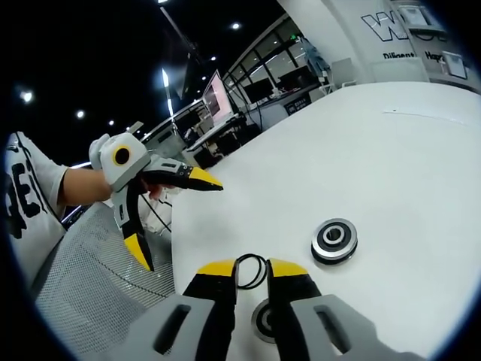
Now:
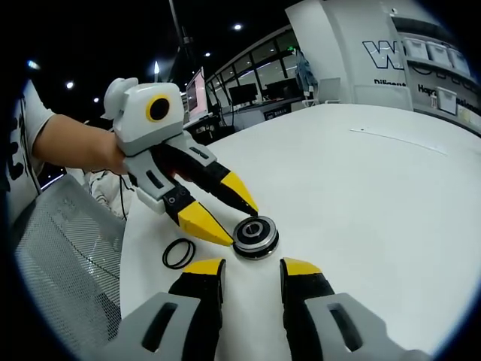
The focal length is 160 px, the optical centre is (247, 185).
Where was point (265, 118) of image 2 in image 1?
[287, 111]
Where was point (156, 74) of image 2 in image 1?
[167, 86]
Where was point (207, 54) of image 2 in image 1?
[213, 58]
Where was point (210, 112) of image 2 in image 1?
[235, 113]
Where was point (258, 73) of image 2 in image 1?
[267, 67]
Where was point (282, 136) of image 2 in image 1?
[318, 127]
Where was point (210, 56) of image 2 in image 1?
[216, 60]
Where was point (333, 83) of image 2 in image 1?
[345, 65]
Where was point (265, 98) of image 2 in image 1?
[282, 91]
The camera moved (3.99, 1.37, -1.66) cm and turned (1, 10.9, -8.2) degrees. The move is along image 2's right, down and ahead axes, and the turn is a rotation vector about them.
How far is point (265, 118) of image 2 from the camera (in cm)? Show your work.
Match in image 1: (287, 111)
Lens distortion: too large to triangulate
Depth by eye: about 197.8 cm
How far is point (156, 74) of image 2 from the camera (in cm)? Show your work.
Match in image 1: (167, 86)
Lens distortion: too large to triangulate
Depth by eye: about 250.0 cm
